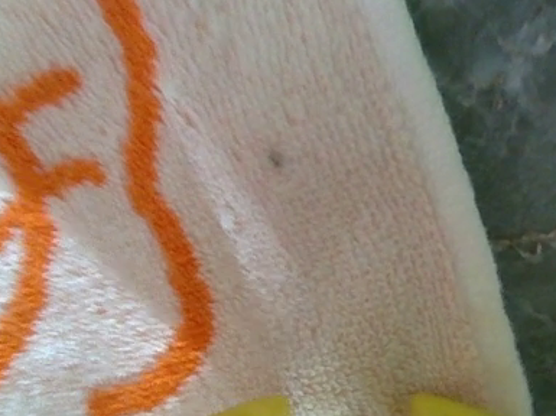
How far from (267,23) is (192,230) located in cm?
3.6

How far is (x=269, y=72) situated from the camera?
8.6 centimetres

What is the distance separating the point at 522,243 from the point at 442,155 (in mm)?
18

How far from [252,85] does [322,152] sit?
0.015 m

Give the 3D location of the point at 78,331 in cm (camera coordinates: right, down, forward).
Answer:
(-3.7, 2.3, 11.1)

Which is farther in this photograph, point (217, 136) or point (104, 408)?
point (104, 408)

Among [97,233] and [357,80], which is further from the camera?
[97,233]

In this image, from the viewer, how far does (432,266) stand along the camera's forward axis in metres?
0.086

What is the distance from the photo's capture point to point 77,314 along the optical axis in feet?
0.360

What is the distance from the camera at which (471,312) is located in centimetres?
8.5

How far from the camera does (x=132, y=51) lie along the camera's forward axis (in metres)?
0.092

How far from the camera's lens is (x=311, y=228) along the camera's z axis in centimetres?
9.1

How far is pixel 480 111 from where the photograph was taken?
0.080 meters

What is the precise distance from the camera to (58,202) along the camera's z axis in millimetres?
105

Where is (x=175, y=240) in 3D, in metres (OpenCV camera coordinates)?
(-0.017, 0.006, 0.099)

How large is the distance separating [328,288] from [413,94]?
3.4 cm

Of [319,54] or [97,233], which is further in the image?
[97,233]

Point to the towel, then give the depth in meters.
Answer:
(240, 155), 0.091 meters
